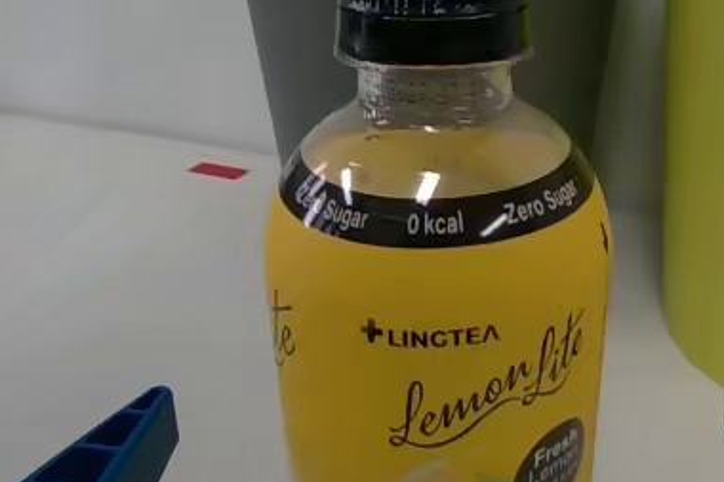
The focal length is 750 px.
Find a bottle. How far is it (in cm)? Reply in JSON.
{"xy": [442, 412], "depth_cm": 11.6}
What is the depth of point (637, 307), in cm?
38.9
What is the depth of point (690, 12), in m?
0.29
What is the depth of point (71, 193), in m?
0.53
